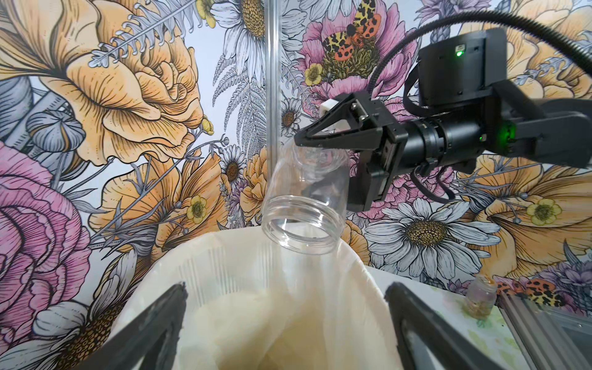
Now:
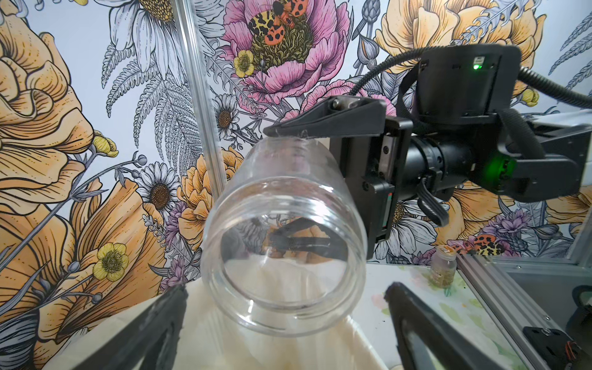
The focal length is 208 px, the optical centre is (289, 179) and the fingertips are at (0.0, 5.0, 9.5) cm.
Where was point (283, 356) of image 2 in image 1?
[311, 299]
